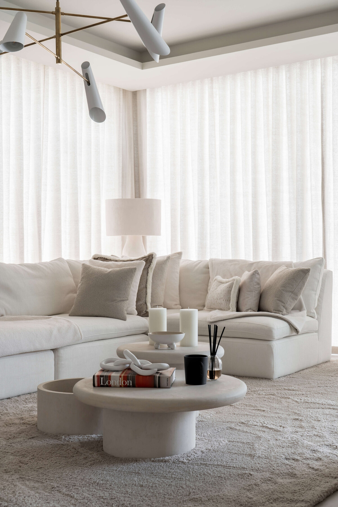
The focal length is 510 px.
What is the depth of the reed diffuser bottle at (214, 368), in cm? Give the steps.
Edge pixels: (215, 354), (214, 379)
True size ≈ 10.8 cm
Size in the image = √((215 − 214)² + (379 − 354)²) = 25 px
Depth = focal length × true size / size in the image = 510 × 10.8 / 25 = 220.3 cm
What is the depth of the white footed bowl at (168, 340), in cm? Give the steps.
Edge pixels: (148, 335), (184, 336)
True size ≈ 18.3 cm
Size in the image = √((184 − 148)² + (336 − 335)²) = 36 px
Depth = focal length × true size / size in the image = 510 × 18.3 / 36 = 259.2 cm
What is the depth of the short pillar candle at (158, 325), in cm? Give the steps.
Edge pixels: (153, 307), (153, 345)
True size ≈ 21.0 cm
Size in the image = 345 − 307 = 38 px
Depth = focal length × true size / size in the image = 510 × 21.0 / 38 = 281.8 cm
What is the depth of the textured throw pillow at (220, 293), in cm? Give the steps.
Edge pixels: (207, 294), (238, 294)
True size ≈ 25.2 cm
Size in the image = 238 − 207 = 31 px
Depth = focal length × true size / size in the image = 510 × 25.2 / 31 = 414.6 cm
